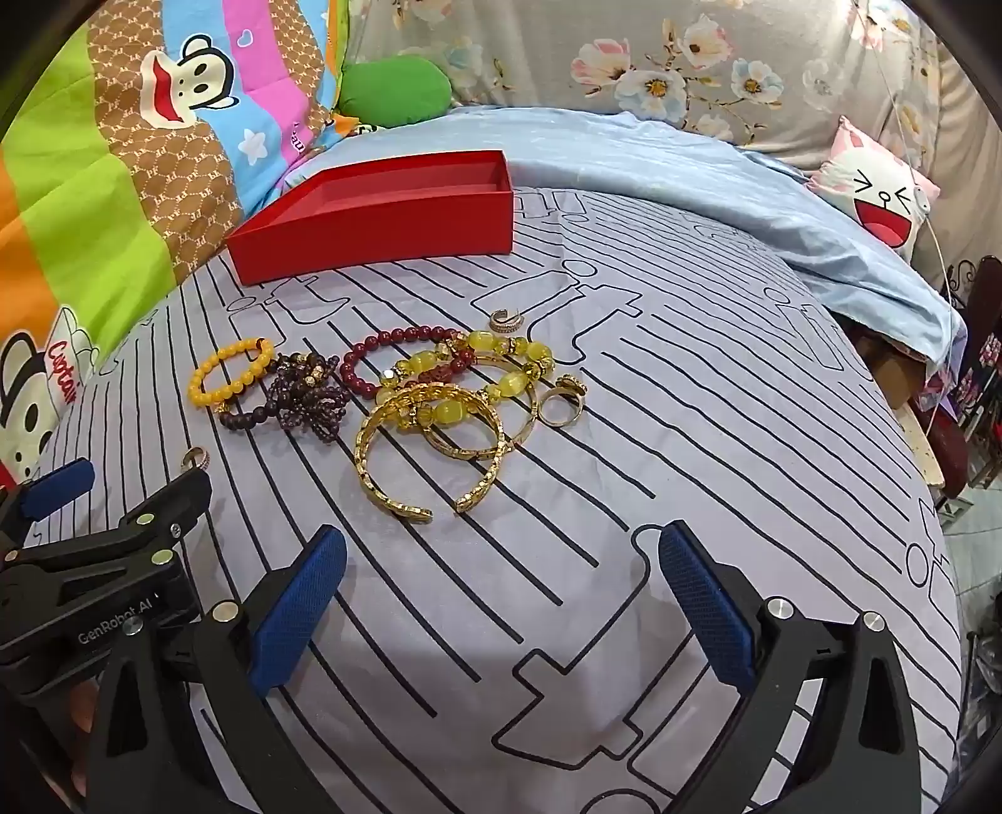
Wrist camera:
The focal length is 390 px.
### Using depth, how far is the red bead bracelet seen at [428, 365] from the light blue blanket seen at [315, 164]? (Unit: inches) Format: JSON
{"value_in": 22.0}

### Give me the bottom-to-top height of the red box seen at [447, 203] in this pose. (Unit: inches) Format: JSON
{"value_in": 2.0}

